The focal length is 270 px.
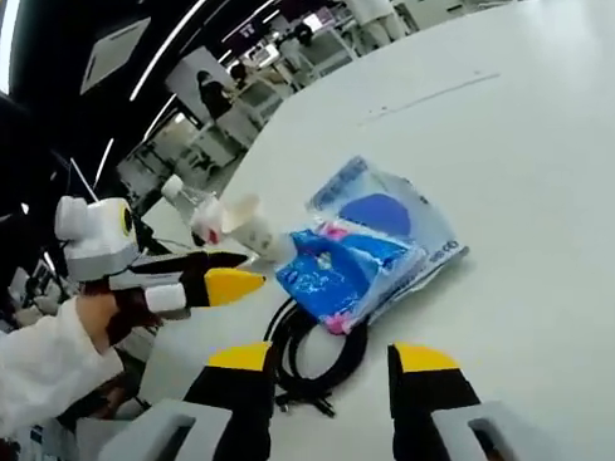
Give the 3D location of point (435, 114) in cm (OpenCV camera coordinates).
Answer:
(19.4, -17.7, 34.4)

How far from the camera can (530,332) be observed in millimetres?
126

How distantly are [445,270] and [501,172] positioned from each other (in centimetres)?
12.4

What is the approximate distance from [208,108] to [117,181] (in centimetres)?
286.9

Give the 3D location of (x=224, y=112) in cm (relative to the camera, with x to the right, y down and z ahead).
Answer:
(-110.5, -151.8, 309.0)

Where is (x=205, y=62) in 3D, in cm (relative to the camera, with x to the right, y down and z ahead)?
(-217.3, -340.8, 435.9)

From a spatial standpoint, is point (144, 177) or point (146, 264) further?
point (144, 177)

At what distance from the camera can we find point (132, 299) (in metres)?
0.177

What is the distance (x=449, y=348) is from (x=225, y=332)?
0.289 meters

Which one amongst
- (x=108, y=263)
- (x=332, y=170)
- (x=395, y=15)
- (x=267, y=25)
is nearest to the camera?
(x=108, y=263)

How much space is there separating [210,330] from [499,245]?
0.391 meters

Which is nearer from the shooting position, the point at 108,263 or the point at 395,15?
the point at 108,263

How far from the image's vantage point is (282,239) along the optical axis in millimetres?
357

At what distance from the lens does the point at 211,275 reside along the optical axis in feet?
0.588

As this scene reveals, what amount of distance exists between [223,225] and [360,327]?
0.770ft

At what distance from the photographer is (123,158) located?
4.313 m

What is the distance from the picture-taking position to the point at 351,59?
218.1 cm

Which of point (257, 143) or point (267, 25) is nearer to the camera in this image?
point (257, 143)

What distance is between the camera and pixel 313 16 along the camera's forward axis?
7.950ft

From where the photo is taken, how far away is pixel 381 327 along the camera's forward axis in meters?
0.213

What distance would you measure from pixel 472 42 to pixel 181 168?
16.230 feet

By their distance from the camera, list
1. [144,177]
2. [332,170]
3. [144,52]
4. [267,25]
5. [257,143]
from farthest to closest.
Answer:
[144,177] → [144,52] → [267,25] → [257,143] → [332,170]

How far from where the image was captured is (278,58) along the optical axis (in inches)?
121.06
